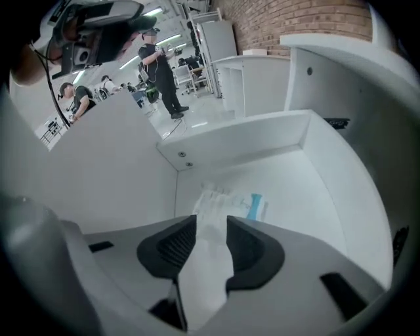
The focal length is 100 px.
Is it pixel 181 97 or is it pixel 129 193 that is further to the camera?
pixel 181 97

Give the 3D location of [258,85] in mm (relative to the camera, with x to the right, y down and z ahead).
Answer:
(326, -562, 533)

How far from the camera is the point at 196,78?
2.133 m

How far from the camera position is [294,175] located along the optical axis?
0.156 metres

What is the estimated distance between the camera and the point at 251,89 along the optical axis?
55.5cm

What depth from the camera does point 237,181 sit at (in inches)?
7.16

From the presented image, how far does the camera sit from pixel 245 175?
0.182 m

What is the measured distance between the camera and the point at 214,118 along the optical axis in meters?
1.493

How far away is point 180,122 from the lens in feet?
5.433

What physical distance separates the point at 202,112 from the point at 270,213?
1.940 metres

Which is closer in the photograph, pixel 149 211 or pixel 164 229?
pixel 164 229

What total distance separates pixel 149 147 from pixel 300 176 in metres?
0.278

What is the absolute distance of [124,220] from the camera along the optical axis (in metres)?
0.082

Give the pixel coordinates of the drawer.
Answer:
(309, 197)

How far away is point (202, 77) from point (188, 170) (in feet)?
10.049

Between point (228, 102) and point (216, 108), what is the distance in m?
0.328

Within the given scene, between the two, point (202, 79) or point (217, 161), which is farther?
point (202, 79)

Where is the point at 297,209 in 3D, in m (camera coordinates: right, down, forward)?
(0.145, 0.071, 0.129)
